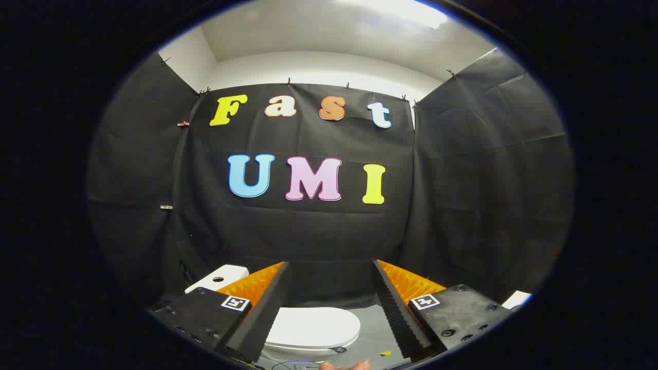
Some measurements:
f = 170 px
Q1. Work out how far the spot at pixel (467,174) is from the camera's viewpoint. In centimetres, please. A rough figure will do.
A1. Roughly 74cm.

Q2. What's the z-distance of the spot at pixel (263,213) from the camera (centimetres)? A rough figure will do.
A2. Roughly 96cm.

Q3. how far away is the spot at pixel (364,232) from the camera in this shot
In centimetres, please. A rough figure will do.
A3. Roughly 108cm.

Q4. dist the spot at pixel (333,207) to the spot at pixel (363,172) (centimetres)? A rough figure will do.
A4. Roughly 34cm.

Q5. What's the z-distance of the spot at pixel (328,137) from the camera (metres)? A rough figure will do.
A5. Roughly 1.09m.

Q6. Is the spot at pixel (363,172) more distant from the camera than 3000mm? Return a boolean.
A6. False

